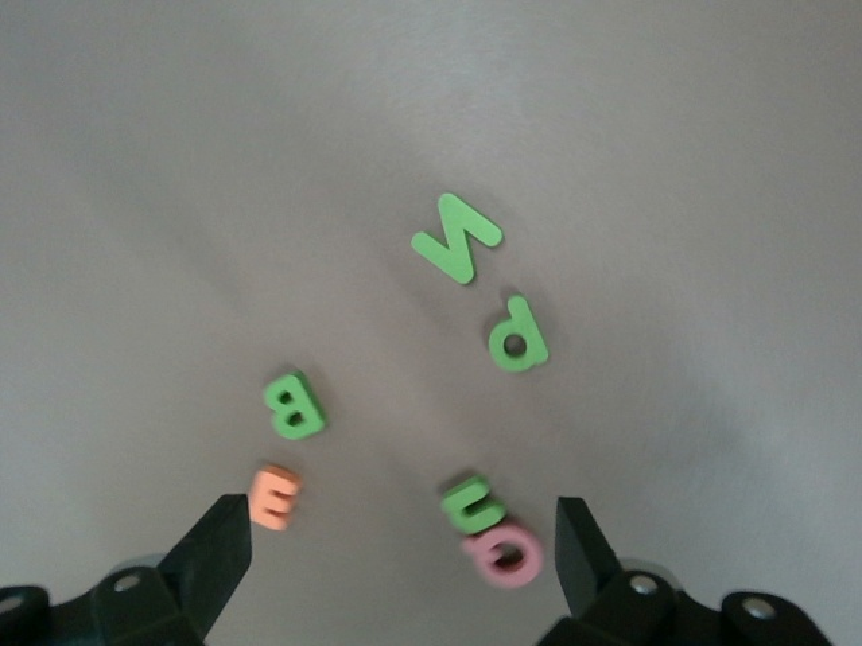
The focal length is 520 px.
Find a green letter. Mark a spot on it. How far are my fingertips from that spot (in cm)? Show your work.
Where the fingertips would meet: at (402, 526), depth ≈ 16.4 cm
Green letter: at (519, 330), depth ≈ 23.4 cm
Forward = object depth - fingertip depth = 23.4 - 16.4 = 7.0 cm
Right of the fingertips ≈ 4.8 cm
Down from the fingertips ≈ -6.2 cm
Straight-line distance = sqrt(forward^2 + right^2 + down^2) = sqrt(7.0^2 + 4.8^2 + (-6.2)^2) = 10.5 cm
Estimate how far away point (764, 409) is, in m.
0.232
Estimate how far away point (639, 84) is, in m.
0.211
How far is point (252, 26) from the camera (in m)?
0.229
